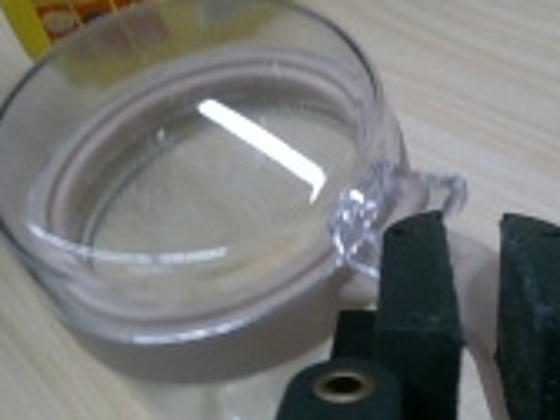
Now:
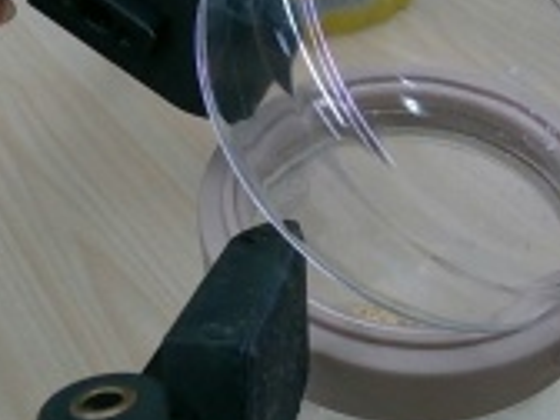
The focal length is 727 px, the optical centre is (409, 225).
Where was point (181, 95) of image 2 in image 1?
moved
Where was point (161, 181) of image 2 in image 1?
hidden
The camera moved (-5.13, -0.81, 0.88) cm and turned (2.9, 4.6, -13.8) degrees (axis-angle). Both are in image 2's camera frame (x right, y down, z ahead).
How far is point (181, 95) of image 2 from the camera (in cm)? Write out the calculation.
In image 1: it moved, so can't triangulate
Estimated depth ≈ 12.0 cm
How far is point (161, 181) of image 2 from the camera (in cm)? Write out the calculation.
In image 1: hidden, so can't triangulate
Estimated depth ≈ 26.6 cm
